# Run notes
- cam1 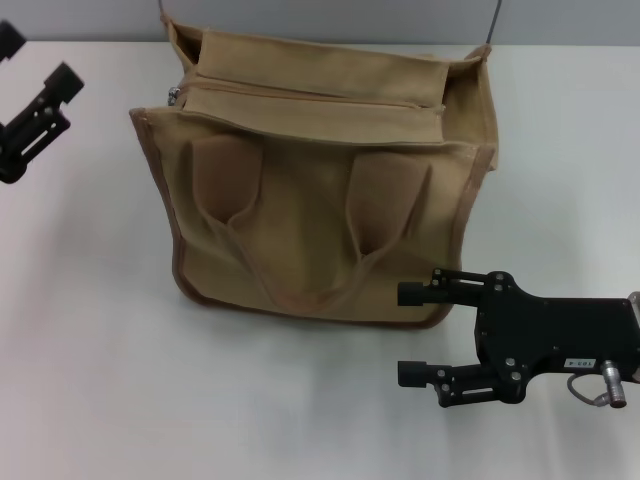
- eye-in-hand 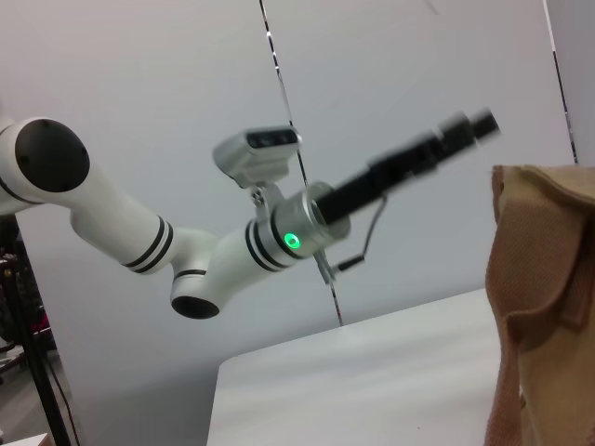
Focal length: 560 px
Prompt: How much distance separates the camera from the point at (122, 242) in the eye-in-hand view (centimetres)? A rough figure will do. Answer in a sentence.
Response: The scene depth at the point at (122, 242) in the eye-in-hand view is 55 centimeters.

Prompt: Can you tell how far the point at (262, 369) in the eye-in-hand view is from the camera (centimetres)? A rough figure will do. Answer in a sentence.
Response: The point at (262, 369) in the eye-in-hand view lies at roughly 79 centimeters from the camera.

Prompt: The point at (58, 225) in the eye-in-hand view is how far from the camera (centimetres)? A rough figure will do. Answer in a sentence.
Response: The z-distance from the camera to the point at (58, 225) in the eye-in-hand view is 82 centimeters.

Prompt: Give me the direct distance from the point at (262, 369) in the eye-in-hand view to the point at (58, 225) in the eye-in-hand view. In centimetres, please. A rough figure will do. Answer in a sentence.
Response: The point at (262, 369) in the eye-in-hand view and the point at (58, 225) in the eye-in-hand view are 36 centimeters apart.

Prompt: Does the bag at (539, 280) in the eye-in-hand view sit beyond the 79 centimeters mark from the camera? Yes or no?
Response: no

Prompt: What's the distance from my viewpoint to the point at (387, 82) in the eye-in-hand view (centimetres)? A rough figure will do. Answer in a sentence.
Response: The scene depth at the point at (387, 82) in the eye-in-hand view is 83 centimeters.

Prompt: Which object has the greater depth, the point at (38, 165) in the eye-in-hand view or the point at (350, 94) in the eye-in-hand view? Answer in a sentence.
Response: When the point at (38, 165) in the eye-in-hand view and the point at (350, 94) in the eye-in-hand view are compared by camera distance, the farther is the point at (350, 94) in the eye-in-hand view.

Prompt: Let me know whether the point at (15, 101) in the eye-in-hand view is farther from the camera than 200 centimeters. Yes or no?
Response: no

